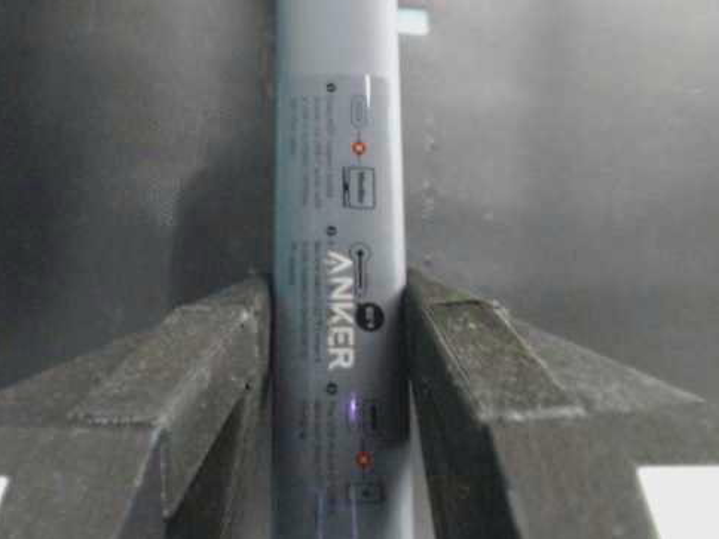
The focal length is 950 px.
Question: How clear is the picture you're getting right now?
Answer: It's rather soft and grainy, so the small print is hard to read.

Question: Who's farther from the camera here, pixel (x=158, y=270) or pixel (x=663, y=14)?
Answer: Pixel (x=663, y=14) is farther.

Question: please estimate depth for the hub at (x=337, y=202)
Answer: Its depth is about 5.9 inches.

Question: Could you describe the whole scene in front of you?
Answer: A long, light grey device with an Anker logo runs up the middle of the view, with small printed text and diagrams along it. A dark, worn-looking gripper jaw sits on either side of it. Behind them is a plain dark grey surface with a few marks and a small pale patch near the top.

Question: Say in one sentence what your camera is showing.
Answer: A slim grey Anker-branded device lies between two dark gripper jaws, above a dark grey surface.

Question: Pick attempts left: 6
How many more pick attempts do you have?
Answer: I have 6 pick attempts left.

